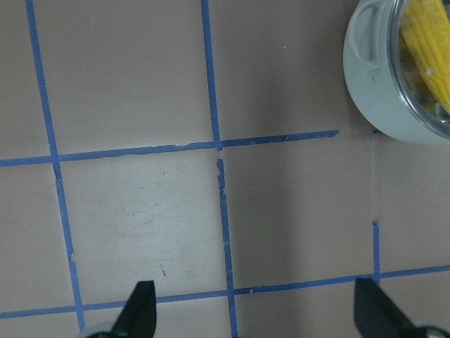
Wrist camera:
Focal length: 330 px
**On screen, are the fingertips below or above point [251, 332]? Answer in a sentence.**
In the picture, the fingertips are above point [251, 332].

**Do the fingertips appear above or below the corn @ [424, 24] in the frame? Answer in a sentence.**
The fingertips appear below the corn @ [424, 24] in the frame.

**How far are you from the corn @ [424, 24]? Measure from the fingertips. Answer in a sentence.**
The separation between the fingertips and the corn @ [424, 24] measures 39.0 cm.

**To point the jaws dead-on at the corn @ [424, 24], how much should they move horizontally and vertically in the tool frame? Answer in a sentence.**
Move the gripper 21.9 cm to the right and 20.3 cm up.

